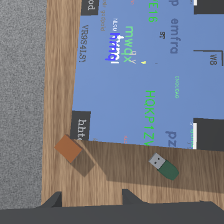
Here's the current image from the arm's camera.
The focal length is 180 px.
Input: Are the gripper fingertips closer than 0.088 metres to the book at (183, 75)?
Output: no
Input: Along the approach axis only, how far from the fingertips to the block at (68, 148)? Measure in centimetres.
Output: 5.9 centimetres more.
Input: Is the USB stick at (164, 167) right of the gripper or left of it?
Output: It's right for the USB stick at (164, 167).
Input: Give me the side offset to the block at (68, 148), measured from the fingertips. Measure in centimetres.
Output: Probably 2.4 centimetres left.
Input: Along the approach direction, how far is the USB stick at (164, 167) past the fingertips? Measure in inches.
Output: Looks like 1.9 inches.
